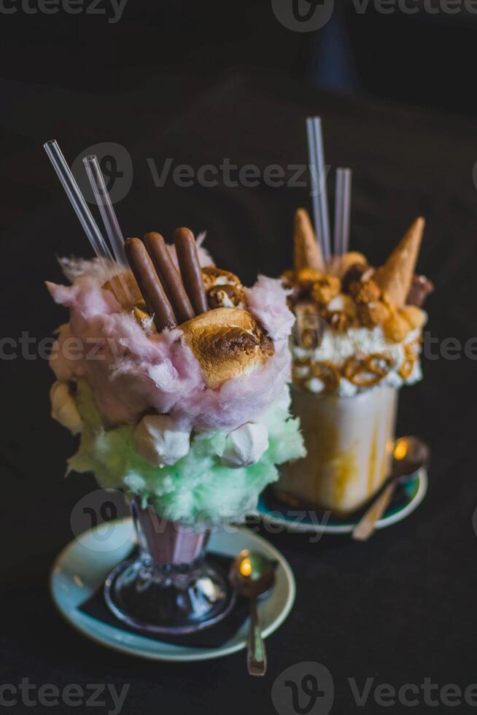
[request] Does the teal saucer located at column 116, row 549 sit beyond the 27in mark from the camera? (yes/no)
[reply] yes
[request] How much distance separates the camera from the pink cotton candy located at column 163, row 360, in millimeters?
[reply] 815mm.
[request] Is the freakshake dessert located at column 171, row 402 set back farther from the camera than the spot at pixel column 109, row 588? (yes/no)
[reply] no
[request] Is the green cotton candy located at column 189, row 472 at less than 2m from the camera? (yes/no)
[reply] yes
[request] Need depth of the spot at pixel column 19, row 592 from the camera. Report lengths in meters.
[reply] The depth is 0.955m.
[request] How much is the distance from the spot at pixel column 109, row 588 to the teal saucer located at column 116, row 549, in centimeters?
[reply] approx 4.6cm
